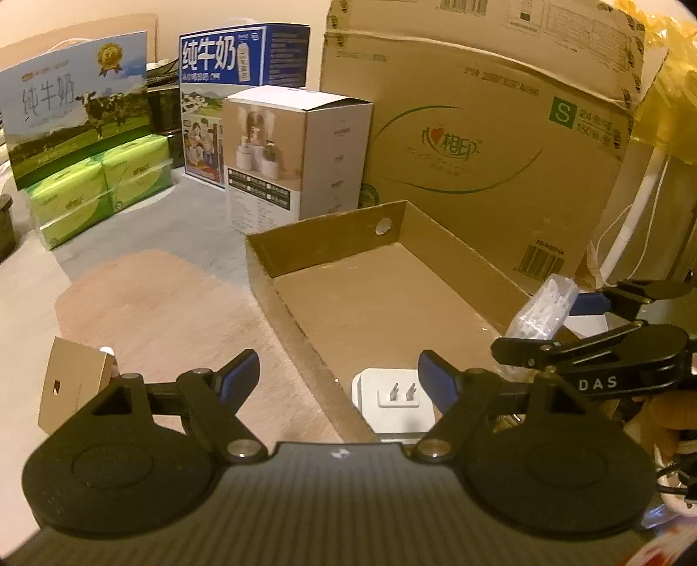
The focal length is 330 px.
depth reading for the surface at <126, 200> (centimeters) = 44.4
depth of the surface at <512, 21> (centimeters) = 23.0
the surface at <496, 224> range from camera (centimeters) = 36.6
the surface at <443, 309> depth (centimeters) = 34.7
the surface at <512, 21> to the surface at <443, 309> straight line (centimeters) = 34.0
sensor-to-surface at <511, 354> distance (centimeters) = 18.3
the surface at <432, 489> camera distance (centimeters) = 4.8
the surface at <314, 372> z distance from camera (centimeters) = 22.5
